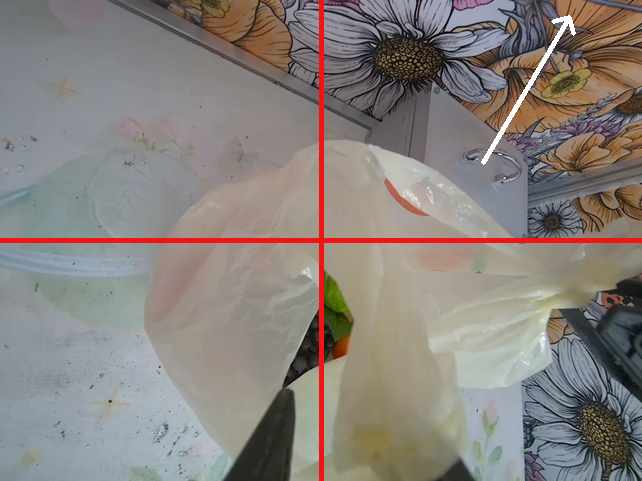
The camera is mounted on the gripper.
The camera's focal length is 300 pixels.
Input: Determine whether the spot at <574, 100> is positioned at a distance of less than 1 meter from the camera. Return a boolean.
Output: True
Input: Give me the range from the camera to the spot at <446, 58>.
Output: 0.425 meters
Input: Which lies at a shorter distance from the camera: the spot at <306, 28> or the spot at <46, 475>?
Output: The spot at <46, 475>
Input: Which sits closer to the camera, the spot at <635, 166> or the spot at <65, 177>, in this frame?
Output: The spot at <65, 177>
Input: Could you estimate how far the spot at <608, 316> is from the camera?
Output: 0.125 meters
